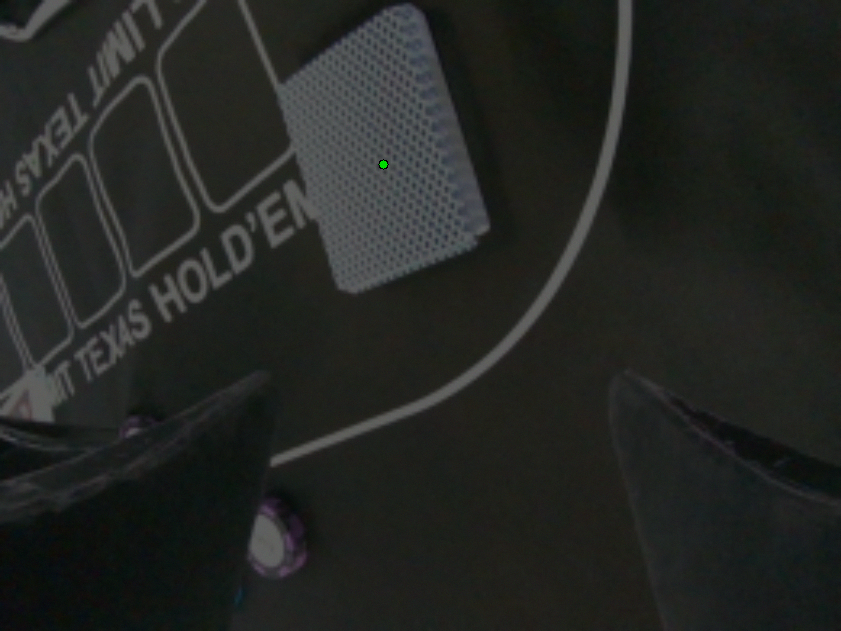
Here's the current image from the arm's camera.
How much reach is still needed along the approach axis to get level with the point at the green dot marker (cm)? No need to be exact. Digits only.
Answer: 10
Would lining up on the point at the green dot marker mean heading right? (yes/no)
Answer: no
